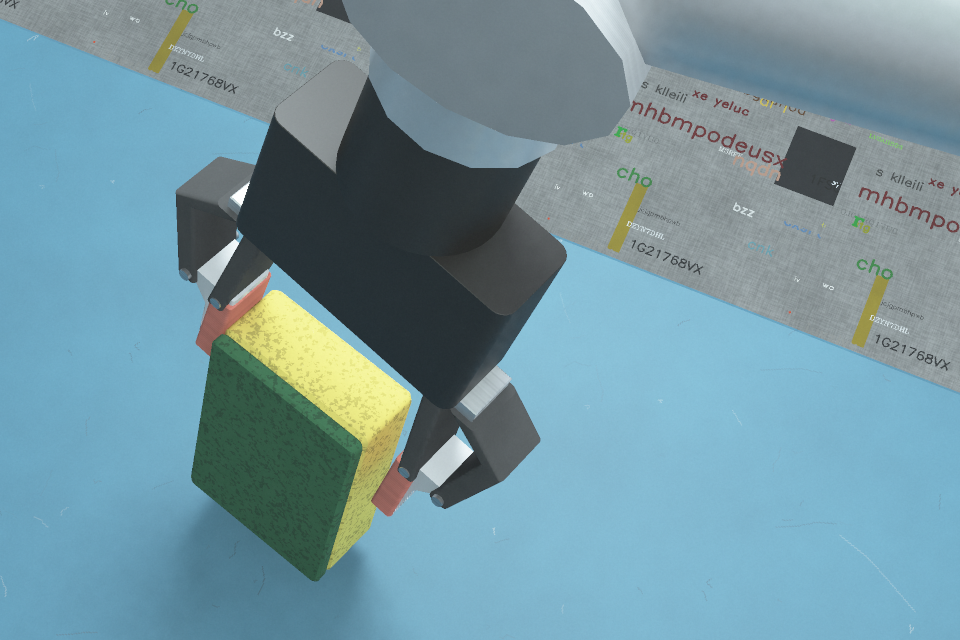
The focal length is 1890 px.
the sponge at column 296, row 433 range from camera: 26.3 inches
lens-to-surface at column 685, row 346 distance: 31.6 inches
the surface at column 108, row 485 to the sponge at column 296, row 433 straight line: 5.4 inches
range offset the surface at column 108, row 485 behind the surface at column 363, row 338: 6.7 inches
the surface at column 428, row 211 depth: 20.7 inches
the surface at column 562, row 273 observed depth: 32.1 inches
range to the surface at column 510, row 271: 21.9 inches
